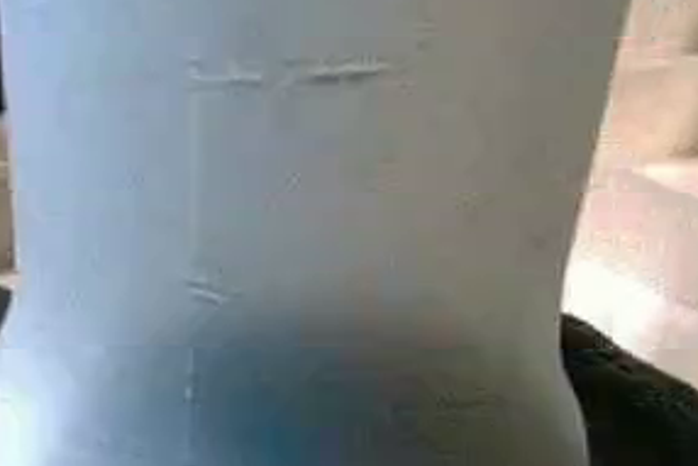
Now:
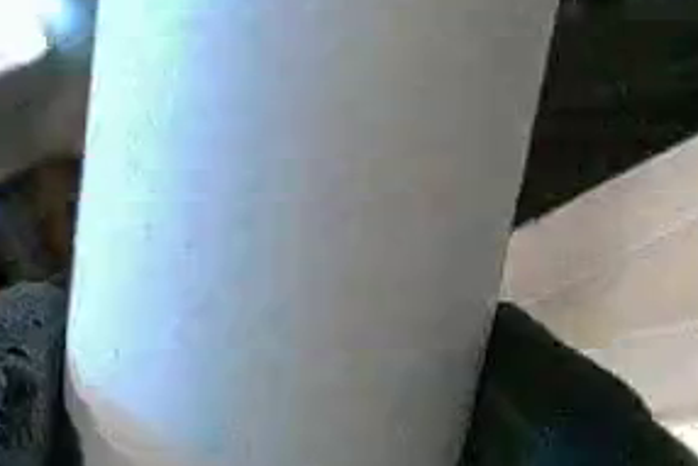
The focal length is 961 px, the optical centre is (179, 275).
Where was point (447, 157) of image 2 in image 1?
moved
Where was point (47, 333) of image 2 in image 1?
on the gripper
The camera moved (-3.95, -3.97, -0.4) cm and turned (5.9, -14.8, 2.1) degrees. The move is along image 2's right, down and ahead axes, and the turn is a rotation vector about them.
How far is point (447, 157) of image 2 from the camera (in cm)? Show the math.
Match in image 1: it moved, so can't triangulate
Depth by eye ≈ 7.7 cm
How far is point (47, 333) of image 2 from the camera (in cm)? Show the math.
Match in image 1: it moves with the camera, so can't triangulate
Depth by eye ≈ 9.3 cm
